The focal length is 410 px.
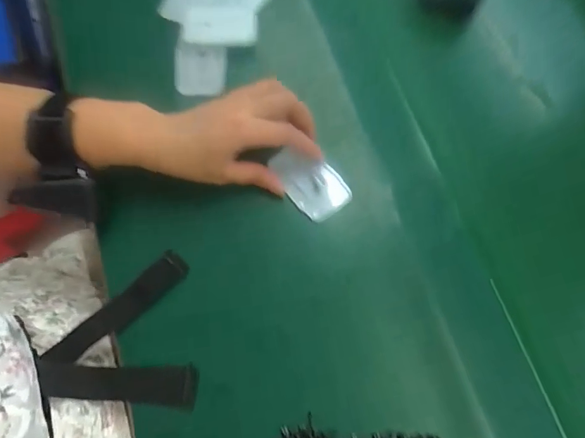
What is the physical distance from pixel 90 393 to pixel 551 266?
705mm

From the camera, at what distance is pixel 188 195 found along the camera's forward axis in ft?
1.15

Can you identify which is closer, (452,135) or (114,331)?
(114,331)

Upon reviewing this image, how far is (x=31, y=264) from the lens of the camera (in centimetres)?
43.8

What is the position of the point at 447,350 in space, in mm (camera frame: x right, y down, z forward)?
(208, 176, 544)

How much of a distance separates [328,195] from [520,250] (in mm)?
505

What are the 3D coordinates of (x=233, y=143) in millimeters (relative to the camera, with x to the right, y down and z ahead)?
(-45, -58, 316)

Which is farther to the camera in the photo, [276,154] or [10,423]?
[276,154]

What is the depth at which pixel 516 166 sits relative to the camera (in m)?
0.65

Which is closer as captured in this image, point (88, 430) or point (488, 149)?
point (88, 430)

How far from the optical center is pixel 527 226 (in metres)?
0.69

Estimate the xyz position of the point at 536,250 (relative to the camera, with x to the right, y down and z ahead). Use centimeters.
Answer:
(41.4, 5.4, 68.9)

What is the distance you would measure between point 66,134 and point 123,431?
22.6cm

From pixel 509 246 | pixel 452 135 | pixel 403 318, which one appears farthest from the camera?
pixel 509 246

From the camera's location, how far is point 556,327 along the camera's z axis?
2.242 ft

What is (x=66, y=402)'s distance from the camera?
0.945 ft

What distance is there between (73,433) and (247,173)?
225 mm

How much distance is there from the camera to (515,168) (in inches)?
25.56

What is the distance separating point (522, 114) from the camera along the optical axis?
0.59 m

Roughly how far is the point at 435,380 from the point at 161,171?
443mm

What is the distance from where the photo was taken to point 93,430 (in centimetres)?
29.1

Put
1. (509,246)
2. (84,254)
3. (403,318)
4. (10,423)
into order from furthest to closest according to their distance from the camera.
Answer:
(509,246)
(403,318)
(84,254)
(10,423)

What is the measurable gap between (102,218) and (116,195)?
24 mm
